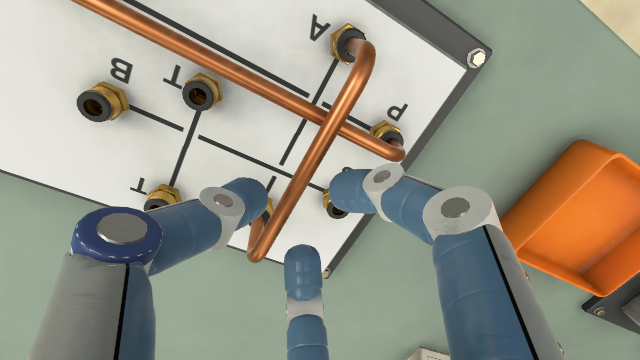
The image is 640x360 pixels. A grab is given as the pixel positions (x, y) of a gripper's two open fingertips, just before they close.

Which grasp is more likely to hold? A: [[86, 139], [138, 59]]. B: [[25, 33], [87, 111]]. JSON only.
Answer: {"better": "A", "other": "finger_hits_object"}

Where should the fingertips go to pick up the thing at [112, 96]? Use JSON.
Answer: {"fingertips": [[82, 63], [134, 134]]}

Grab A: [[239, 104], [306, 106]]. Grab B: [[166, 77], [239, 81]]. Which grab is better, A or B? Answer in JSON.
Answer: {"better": "B", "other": "misses"}

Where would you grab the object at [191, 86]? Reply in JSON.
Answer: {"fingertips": [[179, 57], [230, 119]]}

